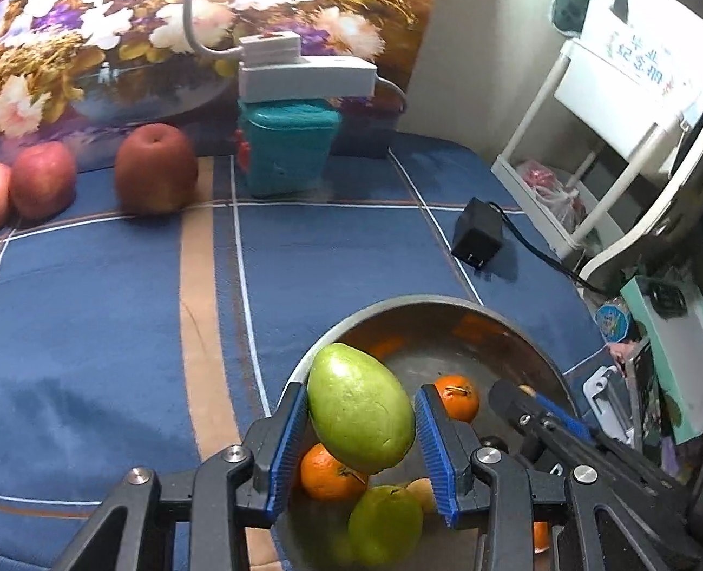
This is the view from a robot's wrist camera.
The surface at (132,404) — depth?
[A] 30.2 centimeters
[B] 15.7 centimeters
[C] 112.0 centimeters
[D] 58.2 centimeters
[B]
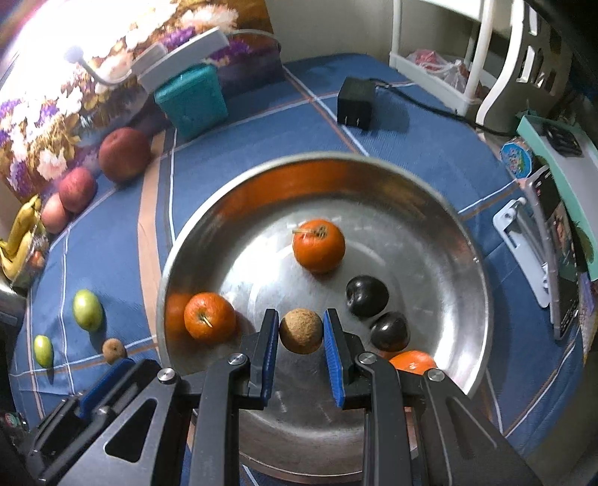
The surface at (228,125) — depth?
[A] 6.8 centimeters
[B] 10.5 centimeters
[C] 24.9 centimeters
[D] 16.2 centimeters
[C]
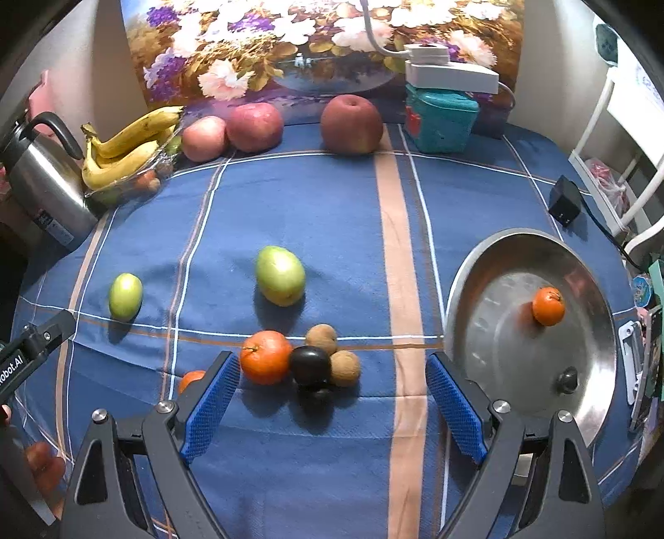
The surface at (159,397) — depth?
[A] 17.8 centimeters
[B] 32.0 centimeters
[A]
